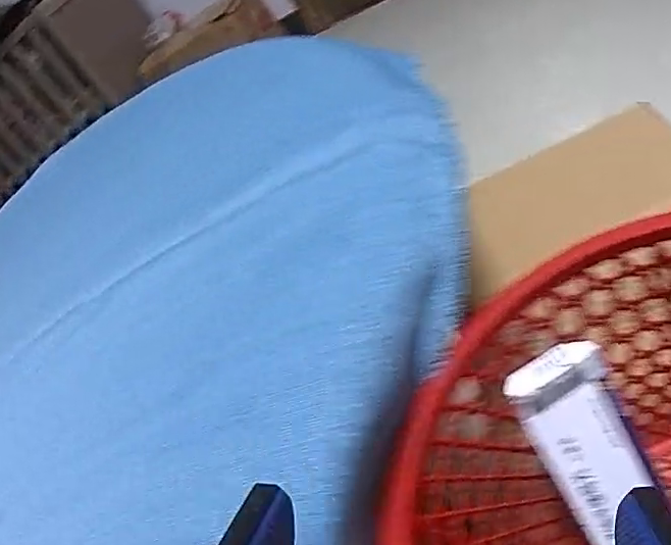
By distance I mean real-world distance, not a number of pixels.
Please estimate how far the spot at (489, 33) lies from the spot at (258, 326). Tell me briefly. Roughly 1.747 m in a straight line.
how far is it the spot at (481, 140) to the spot at (658, 185)
Tell me briefly. approx 1.022 m
The spot at (481, 140) — depth? Tell me briefly. 1.398 m, roughly.
How far does the spot at (350, 495) lie from the point of view of this shot? Tell me briefly. Roughly 0.207 m.
